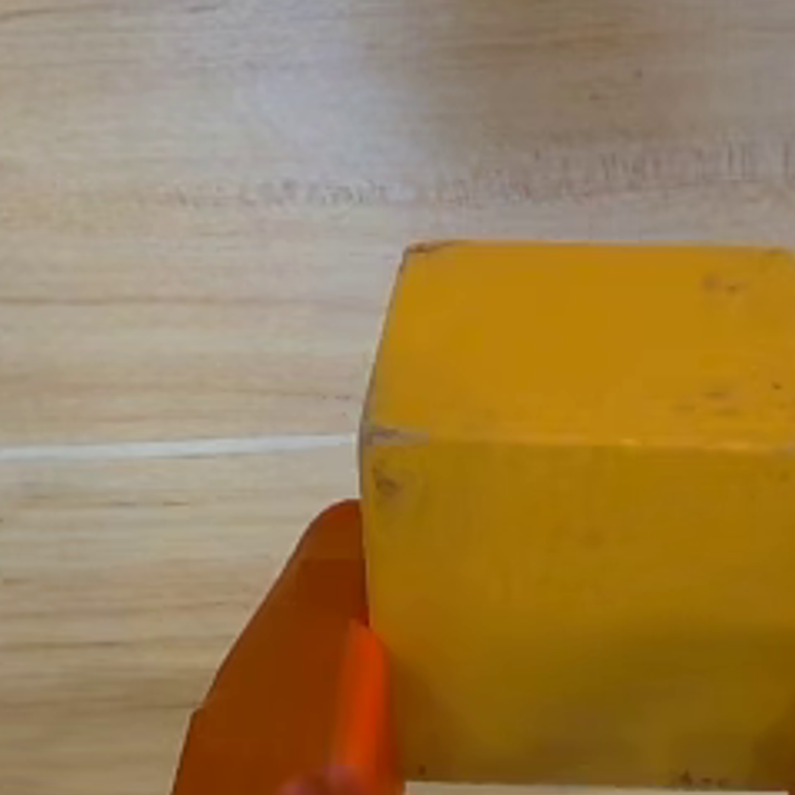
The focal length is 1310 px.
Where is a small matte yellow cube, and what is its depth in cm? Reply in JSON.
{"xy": [613, 447], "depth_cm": 10.8}
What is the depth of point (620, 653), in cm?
12.0
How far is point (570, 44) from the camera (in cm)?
19.6
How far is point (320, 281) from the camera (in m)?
0.216
